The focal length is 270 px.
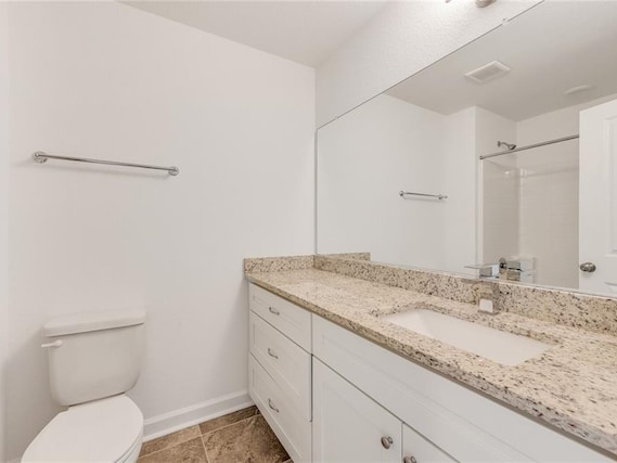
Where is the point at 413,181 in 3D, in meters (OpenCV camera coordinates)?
(0.55, -0.26, 1.46)

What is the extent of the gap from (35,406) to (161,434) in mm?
608

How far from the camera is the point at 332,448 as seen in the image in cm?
97

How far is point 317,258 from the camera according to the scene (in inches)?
78.5

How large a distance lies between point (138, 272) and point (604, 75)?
1979 mm

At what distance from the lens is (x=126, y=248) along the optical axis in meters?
1.38

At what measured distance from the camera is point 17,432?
117 cm

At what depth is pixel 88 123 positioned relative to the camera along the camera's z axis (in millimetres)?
1296

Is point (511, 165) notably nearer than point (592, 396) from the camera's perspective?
No

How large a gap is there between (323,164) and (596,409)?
1735mm

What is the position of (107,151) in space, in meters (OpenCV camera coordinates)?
(-1.03, -0.41, 1.34)

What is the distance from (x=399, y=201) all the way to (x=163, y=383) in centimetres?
167

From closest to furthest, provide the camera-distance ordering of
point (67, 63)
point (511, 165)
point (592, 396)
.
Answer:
1. point (592, 396)
2. point (511, 165)
3. point (67, 63)

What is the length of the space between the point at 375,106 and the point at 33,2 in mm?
1734

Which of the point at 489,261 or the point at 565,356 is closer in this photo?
the point at 565,356

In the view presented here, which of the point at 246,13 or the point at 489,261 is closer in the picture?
the point at 489,261

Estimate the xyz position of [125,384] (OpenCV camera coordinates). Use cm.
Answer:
(-86, 71, 122)

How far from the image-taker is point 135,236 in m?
1.40

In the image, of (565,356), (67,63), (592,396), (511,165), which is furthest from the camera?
(67,63)

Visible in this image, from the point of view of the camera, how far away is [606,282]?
2.75ft

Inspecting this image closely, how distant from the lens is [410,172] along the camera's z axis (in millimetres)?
1490

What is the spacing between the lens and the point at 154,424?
1.44m

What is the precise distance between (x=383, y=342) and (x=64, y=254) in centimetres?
147
